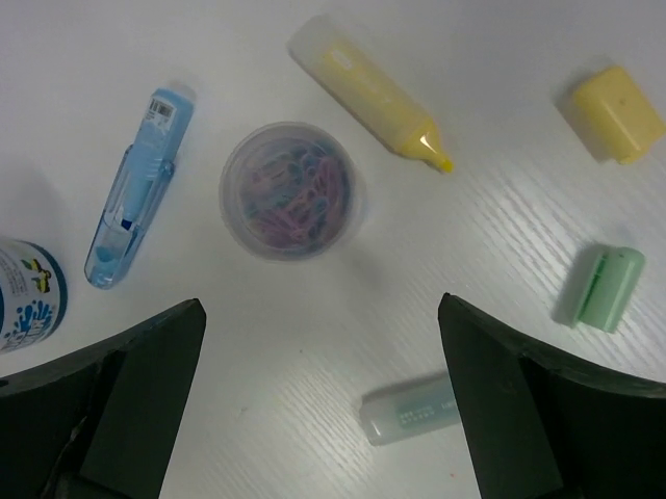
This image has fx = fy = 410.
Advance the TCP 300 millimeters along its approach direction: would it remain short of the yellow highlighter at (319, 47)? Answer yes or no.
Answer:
No
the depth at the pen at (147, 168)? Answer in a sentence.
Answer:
The camera is 218 millimeters from the pen at (147, 168).
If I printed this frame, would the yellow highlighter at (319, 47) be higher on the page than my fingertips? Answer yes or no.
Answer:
Yes.
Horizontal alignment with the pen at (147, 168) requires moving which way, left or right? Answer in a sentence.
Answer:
I'm going with left.
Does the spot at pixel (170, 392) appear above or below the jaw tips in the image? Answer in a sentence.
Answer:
The spot at pixel (170, 392) appears below the jaw tips in the image.
